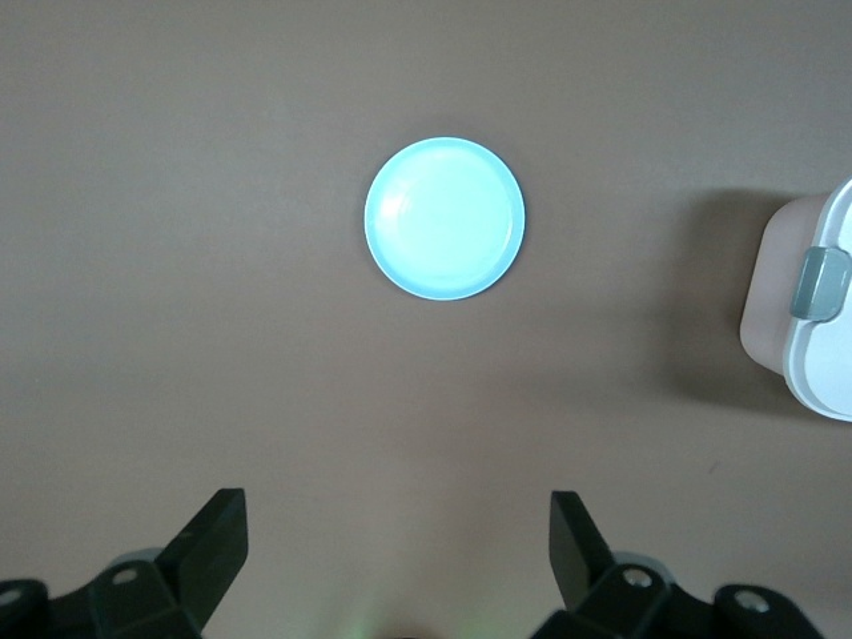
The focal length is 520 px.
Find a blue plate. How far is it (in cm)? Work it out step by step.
Position in the image: (445, 203)
Opposite edges: (444, 137), (444, 300)
Span in the image = 300 - 137 = 163 px
Real span ~ 18.5 cm
Distance from the camera = focal length * real span / span in the image = 520 * 18.5 / 163 = 59.0 cm
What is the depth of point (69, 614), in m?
0.101
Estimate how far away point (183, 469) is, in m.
0.684
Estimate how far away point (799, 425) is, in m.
0.629
